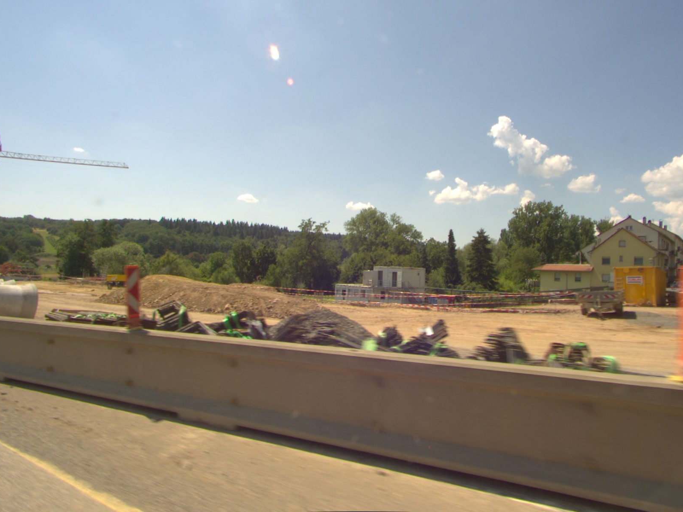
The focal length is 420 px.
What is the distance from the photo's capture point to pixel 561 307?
1037 inches

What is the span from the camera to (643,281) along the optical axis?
2753 cm

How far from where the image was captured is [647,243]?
77206 millimetres

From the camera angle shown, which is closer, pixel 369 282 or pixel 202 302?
pixel 202 302

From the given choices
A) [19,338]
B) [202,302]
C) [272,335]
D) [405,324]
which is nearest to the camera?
[19,338]

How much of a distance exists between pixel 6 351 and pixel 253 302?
15.7 meters

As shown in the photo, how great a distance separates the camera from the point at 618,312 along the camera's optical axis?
19.4m

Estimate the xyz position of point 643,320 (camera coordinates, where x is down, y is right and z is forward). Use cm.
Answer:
(275, 1350, 1818)

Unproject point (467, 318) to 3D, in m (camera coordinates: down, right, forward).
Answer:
(2.84, 5.94, 19.55)

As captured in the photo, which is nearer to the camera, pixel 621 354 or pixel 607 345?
pixel 621 354

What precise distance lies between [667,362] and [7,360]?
12.8 meters

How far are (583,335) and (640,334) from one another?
1.86 meters

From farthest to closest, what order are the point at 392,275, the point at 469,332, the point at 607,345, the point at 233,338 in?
the point at 392,275 → the point at 469,332 → the point at 607,345 → the point at 233,338

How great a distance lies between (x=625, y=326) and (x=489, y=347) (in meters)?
8.31

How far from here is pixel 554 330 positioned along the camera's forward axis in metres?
15.9

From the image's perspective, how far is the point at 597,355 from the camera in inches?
415

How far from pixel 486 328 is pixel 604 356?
6.36 metres

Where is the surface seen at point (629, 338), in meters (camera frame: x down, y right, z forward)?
(2.71, 9.83, 13.92)

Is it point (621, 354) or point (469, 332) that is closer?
point (621, 354)

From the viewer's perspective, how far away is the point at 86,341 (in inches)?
199

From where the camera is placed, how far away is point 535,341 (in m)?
13.7

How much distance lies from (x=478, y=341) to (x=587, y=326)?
6.27m

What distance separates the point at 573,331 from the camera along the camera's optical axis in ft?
50.7
